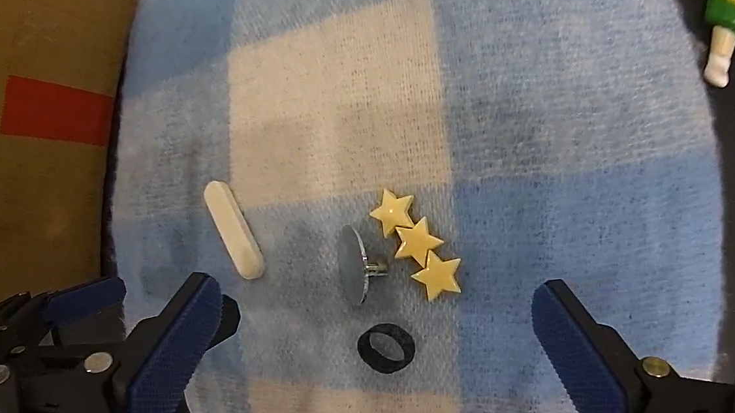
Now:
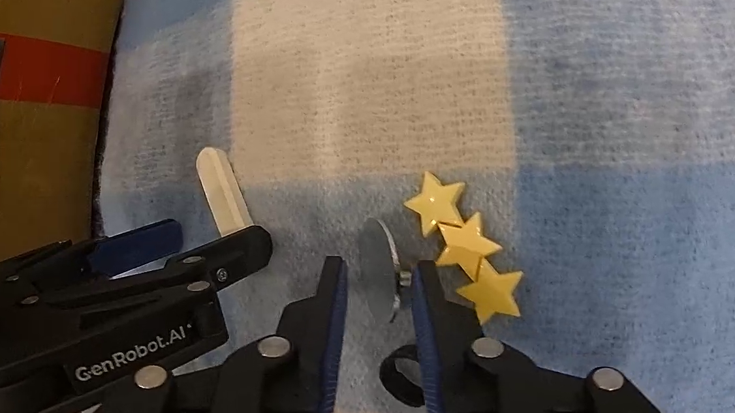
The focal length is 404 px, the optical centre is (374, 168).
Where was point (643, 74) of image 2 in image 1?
[547, 104]
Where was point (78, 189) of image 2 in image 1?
[90, 218]
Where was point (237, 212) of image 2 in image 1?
[240, 229]
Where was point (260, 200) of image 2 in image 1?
[257, 219]
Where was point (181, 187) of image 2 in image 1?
[189, 213]
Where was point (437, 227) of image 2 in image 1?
[394, 230]
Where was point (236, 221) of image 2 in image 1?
[241, 236]
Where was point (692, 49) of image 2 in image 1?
[589, 81]
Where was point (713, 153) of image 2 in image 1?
[609, 159]
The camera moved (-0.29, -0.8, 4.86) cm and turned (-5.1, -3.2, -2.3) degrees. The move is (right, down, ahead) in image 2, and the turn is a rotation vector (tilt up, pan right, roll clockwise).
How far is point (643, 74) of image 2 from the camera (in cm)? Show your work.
In image 1: (547, 104)
Lens distortion: too large to triangulate
Depth by eye ≈ 11.3 cm
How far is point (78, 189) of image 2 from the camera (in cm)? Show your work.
In image 1: (90, 218)
Lens distortion: too large to triangulate
Depth by eye ≈ 23.9 cm
